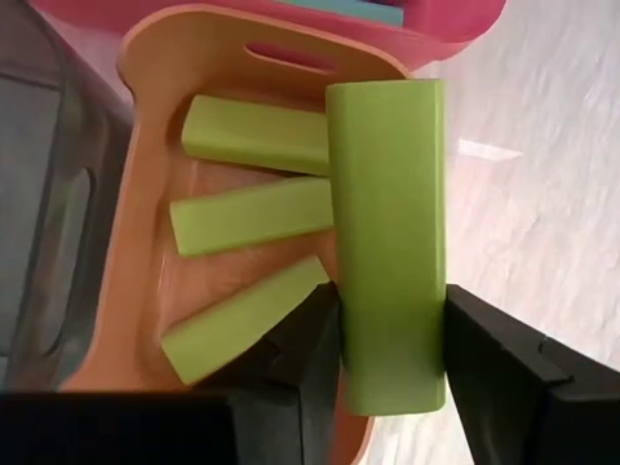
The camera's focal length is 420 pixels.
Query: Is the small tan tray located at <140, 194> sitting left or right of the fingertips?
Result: left
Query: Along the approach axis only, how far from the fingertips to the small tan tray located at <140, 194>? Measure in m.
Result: 0.055
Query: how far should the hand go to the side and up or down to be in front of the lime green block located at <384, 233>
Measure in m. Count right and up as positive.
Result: (-0.003, 0.025)
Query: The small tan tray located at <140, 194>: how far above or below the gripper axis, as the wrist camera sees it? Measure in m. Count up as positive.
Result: 0.014
